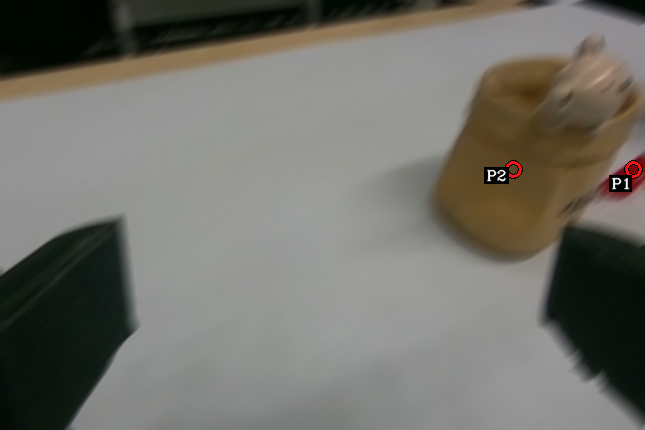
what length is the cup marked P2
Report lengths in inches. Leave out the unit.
4.1
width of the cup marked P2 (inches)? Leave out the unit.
2.8
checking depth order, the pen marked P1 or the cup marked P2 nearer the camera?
cup
